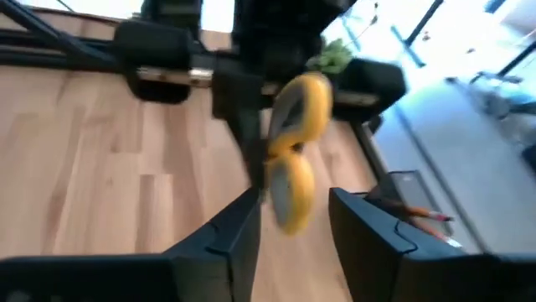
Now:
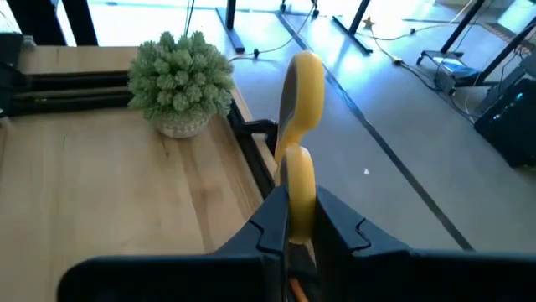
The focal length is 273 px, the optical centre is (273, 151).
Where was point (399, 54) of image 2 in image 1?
[454, 70]
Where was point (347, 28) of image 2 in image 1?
[405, 39]
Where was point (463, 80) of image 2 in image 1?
[518, 106]
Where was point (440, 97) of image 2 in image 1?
[489, 121]
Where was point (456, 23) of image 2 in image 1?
[521, 47]
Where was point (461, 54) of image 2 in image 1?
[522, 79]
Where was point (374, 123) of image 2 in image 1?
[420, 135]
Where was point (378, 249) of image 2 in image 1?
on the gripper
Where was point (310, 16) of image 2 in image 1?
[370, 21]
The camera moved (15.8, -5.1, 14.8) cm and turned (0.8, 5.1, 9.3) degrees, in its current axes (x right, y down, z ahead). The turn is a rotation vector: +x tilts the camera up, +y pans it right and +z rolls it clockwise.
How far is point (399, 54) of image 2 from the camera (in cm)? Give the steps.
In image 1: (454, 70)
Lens distortion: small
With the camera's turn undone = (454, 70) rotated by (-0.8, -5.1, -9.3) degrees = (406, 53)
Parallax in x = 406 - 399 = 7 px, too small to triangulate
Estimated depth ≈ 294.4 cm
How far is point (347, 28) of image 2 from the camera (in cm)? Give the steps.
In image 1: (405, 39)
Lens distortion: small
With the camera's turn undone = (405, 39) rotated by (-0.8, -5.1, -9.3) degrees = (357, 30)
Parallax in x = 357 - 347 = 10 px
Pixels from centre = 357 - 273 = 84 px
Depth = (focal length × move right - pixels from centre × move ahead) / parallax = (273 × 15.8 - 84 × 14.8) / 10 = (4313.4 - 1243.2) / 10 = 3070.2 / 10 = 307.0 cm
